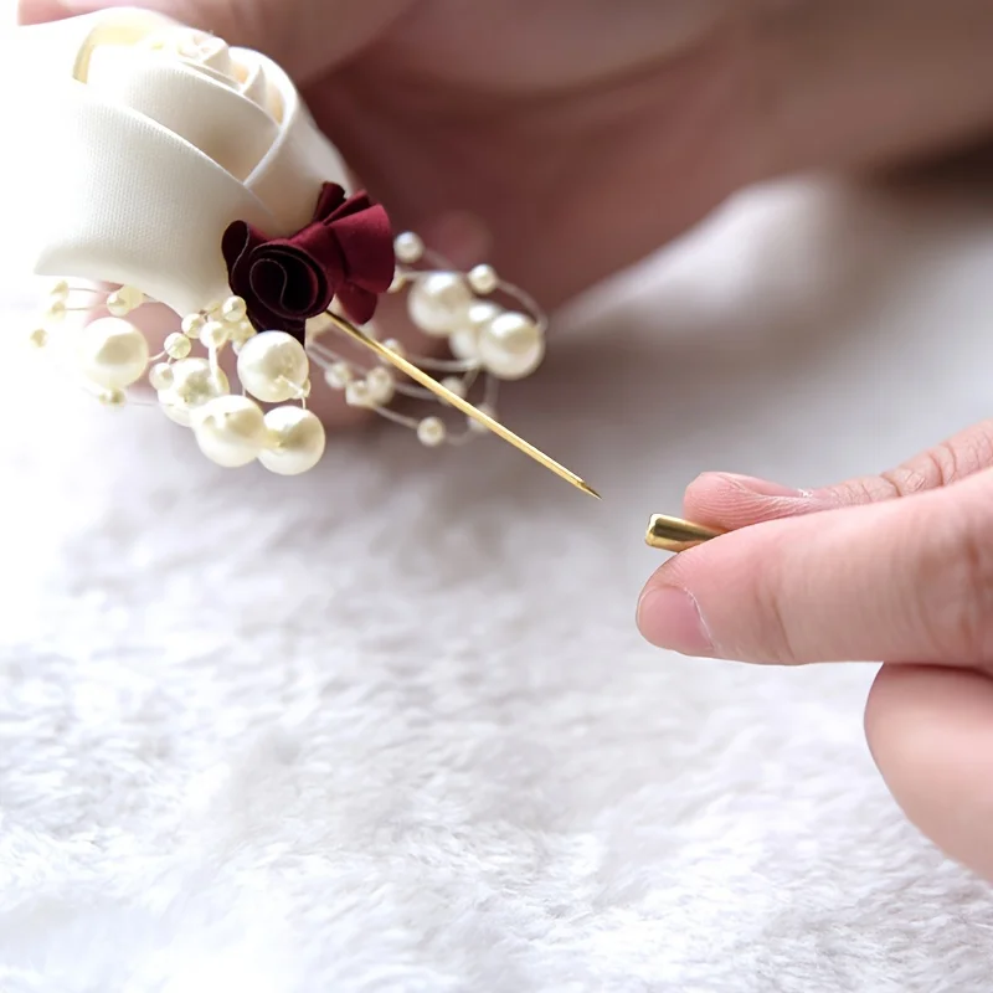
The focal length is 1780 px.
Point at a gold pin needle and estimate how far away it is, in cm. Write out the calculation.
Pixel: (459, 404)
Endpoints: (328, 314), (598, 498)
Size in the image = √((598 − 328)² + (498 − 314)²) = 327 px
Physical size ≈ 4.6 cm
Depth = focal length × physical size / size in the image = 1780 × 4.6 / 327 = 25.0 cm
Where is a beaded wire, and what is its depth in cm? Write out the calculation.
Pixel: (292, 363)
Endpoints: (31, 344), (541, 351)
Size in the image = √((541 − 31)² + (351 − 344)²) = 510 px
Physical size ≈ 7.0 cm
Depth = focal length × physical size / size in the image = 1780 × 7.0 / 510 = 24.4 cm
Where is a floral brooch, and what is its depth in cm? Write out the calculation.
Pixel: (240, 252)
Endpoints: (16, 58), (592, 490)
Size in the image = √((592 − 16)² + (490 − 58)²) = 720 px
Physical size ≈ 9.8 cm
Depth = focal length × physical size / size in the image = 1780 × 9.8 / 720 = 24.2 cm
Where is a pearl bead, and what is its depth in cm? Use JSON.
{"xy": [230, 431], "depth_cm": 23.4}
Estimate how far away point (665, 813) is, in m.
0.255
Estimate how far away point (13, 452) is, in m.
0.306
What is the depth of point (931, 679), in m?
0.230
